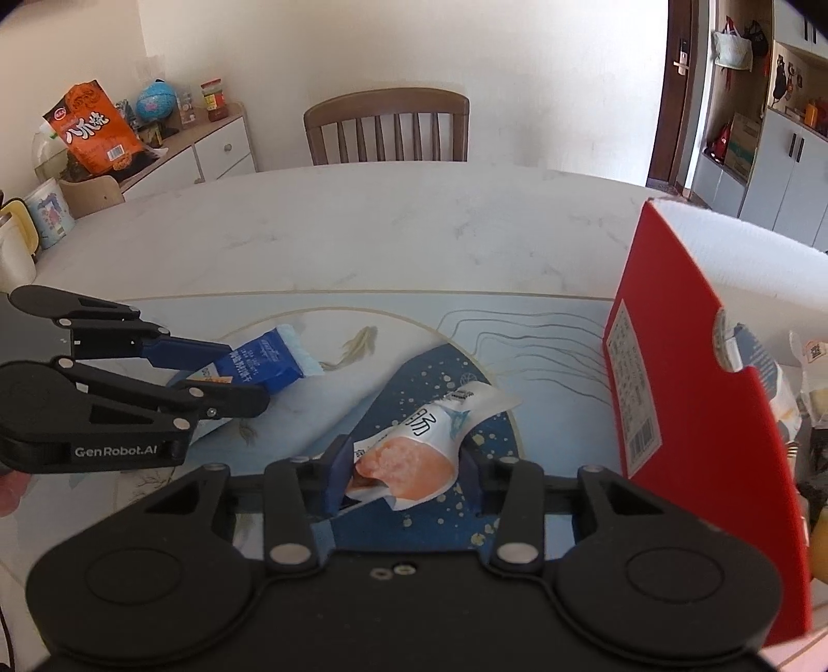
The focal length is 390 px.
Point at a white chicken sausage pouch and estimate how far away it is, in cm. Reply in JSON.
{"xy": [409, 463], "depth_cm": 14.1}
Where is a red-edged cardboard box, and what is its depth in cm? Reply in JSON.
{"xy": [699, 439], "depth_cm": 11.0}
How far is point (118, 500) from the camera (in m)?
0.18
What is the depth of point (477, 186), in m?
0.43
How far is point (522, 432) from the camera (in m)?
0.20
